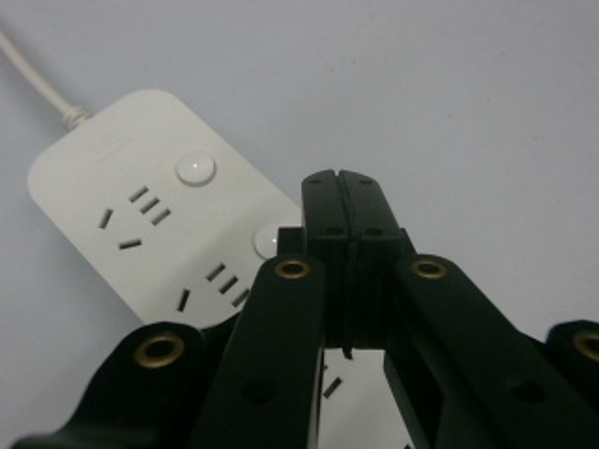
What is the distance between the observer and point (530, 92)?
0.731 ft

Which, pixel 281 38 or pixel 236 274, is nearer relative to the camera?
pixel 236 274

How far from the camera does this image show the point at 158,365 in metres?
0.059

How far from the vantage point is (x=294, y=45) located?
22.4 centimetres

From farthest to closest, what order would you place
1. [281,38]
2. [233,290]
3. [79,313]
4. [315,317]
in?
[281,38] > [79,313] > [233,290] > [315,317]

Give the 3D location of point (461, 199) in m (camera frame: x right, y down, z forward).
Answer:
(0.079, -0.012, 0.195)

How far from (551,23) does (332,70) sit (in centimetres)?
14.5

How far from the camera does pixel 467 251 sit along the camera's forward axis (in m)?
0.185

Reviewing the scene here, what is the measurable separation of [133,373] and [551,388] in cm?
5.5

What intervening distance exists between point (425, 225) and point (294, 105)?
0.089 meters

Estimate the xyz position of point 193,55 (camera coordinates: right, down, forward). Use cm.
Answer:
(-5.6, -9.0, 21.7)

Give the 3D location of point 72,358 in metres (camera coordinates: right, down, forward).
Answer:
(-0.088, 0.052, 0.158)

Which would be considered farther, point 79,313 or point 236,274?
point 79,313

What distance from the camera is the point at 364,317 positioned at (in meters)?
0.086

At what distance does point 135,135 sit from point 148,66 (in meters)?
0.071

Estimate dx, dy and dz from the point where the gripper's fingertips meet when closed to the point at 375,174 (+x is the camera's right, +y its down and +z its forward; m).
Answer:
(0.024, -0.026, 0.085)

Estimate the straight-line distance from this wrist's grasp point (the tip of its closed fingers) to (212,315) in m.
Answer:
0.057

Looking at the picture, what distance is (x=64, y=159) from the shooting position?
0.155 meters

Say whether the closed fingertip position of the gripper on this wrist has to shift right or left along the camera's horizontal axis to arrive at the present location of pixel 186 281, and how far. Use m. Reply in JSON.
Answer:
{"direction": "left", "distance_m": 0.052}

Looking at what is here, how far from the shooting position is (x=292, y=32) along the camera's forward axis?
0.227m

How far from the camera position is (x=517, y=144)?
0.686 ft

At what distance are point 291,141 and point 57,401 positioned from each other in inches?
5.72

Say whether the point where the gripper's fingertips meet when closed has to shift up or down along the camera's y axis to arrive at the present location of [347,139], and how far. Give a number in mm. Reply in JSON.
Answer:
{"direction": "up", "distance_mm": 45}

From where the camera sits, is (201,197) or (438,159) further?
(438,159)

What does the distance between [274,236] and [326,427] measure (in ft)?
0.215

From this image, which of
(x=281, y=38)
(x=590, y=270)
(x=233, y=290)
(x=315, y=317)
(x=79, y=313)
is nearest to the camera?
(x=315, y=317)

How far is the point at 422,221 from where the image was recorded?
0.189 m
